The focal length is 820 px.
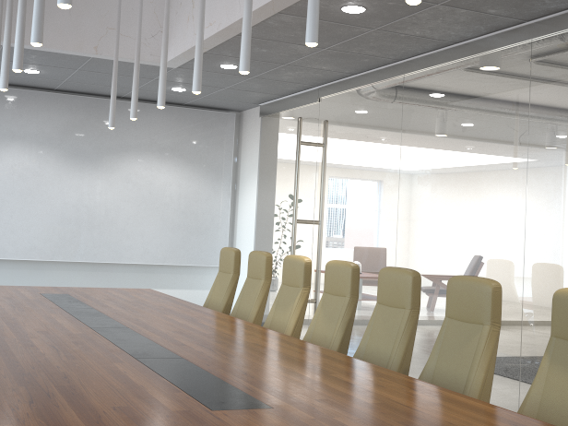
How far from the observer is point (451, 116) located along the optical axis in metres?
7.98

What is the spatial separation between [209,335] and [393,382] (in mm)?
1694

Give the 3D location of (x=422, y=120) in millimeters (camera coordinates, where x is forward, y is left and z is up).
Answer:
(8428, -1431, 957)

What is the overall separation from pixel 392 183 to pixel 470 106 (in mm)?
1495

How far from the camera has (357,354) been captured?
5.61 m

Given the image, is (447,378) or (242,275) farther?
(242,275)

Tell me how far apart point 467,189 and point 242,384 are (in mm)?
4441

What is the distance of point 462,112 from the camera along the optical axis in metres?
7.82

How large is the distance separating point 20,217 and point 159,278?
2.35 meters

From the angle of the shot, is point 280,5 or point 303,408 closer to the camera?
point 303,408

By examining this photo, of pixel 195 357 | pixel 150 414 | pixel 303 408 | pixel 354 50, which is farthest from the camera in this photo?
pixel 354 50

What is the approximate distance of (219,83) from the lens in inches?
424

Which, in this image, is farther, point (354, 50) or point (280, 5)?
point (354, 50)

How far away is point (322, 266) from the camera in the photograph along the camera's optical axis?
1030cm

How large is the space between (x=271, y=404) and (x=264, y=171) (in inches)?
350

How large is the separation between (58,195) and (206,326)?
6800mm

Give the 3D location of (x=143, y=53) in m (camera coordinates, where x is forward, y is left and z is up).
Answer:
(9.45, 1.64, 1.86)

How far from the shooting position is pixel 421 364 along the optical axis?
822 centimetres

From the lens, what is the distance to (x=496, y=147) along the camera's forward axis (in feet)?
24.1

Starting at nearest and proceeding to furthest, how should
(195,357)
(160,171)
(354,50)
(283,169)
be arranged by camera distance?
1. (195,357)
2. (354,50)
3. (283,169)
4. (160,171)

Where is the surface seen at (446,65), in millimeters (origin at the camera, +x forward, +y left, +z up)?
(8087, -1615, 1460)

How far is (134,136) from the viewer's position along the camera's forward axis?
12.4 meters

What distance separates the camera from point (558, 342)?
4.16 m
